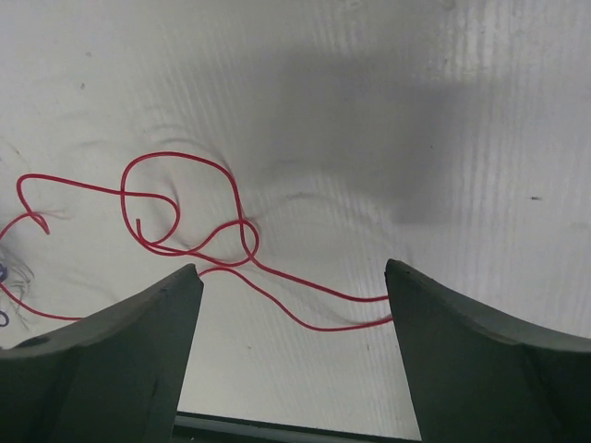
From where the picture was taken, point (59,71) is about 174 millimeters away.
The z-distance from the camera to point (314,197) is 173 millimeters.
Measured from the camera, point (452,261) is 171 millimeters away.
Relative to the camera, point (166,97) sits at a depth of 166 millimeters.
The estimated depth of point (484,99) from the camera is 135 millimeters.
